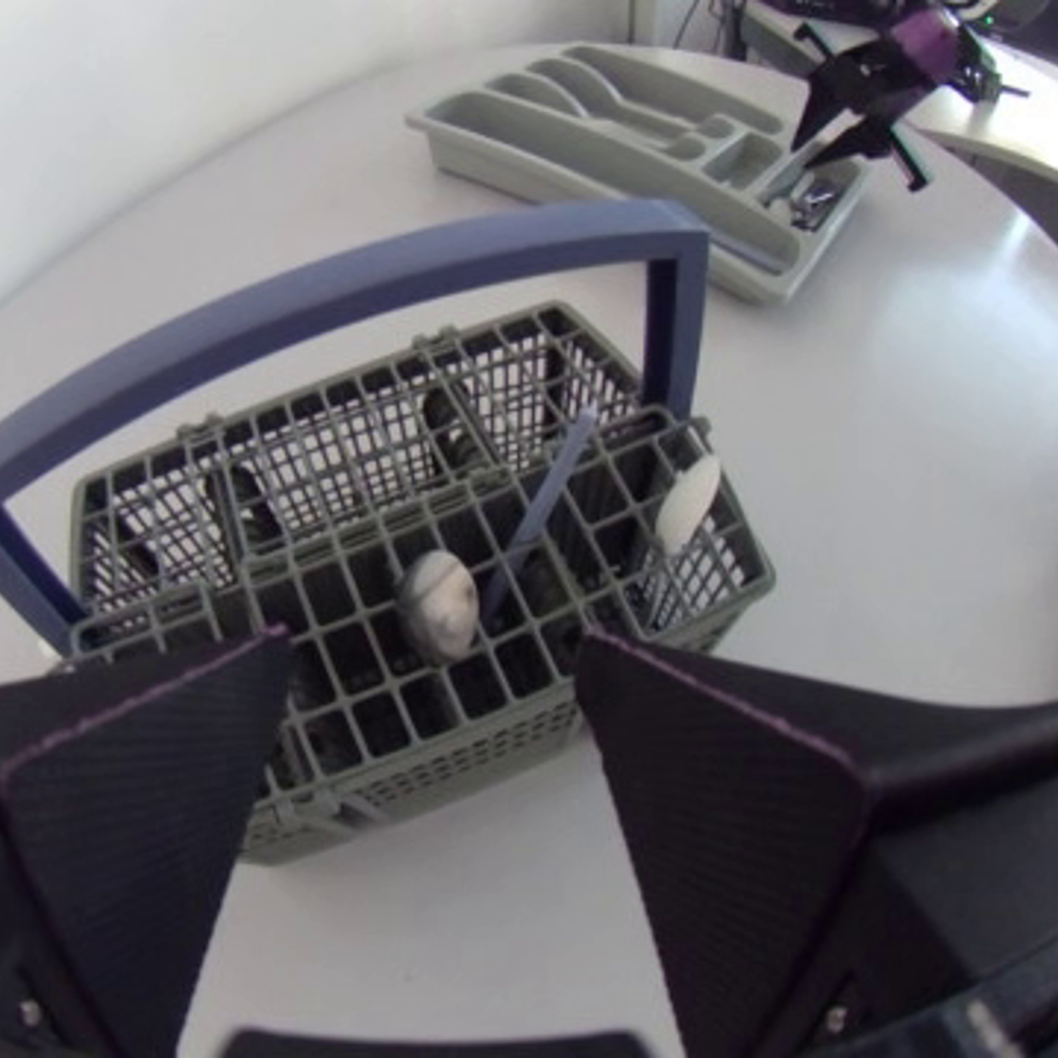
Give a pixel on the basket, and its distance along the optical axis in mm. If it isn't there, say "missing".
260,486, 243 mm
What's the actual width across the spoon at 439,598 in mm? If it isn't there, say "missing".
Around 22 mm
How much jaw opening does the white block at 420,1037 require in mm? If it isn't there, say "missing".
missing
